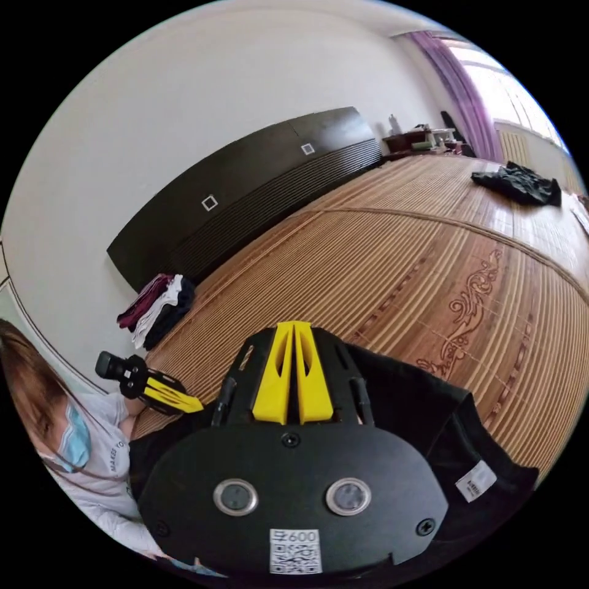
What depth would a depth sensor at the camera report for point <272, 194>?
Around 118.6 cm

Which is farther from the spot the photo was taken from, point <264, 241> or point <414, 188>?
Point <264, 241>

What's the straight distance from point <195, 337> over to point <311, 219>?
Around 73.3 cm

